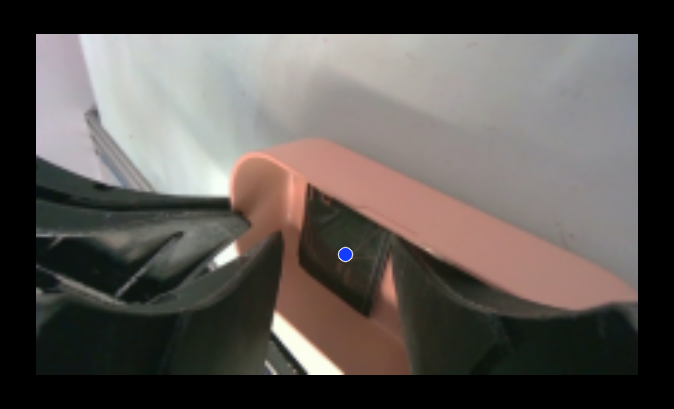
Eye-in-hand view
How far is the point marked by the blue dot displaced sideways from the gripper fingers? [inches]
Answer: 0.2in right.
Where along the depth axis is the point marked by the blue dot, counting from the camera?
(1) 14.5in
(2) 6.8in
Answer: 2
